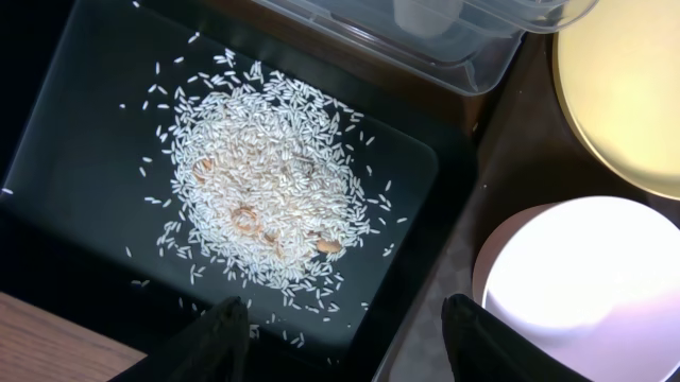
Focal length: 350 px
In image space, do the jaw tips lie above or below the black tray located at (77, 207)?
The jaw tips appear below the black tray located at (77, 207) in the photo.
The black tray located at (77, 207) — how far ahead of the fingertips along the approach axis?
Around 12.2cm to go.
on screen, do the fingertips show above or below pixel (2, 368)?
The fingertips appear above pixel (2, 368) in the 2D image.
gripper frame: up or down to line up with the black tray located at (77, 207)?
Move down.
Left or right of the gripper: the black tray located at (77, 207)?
Left.
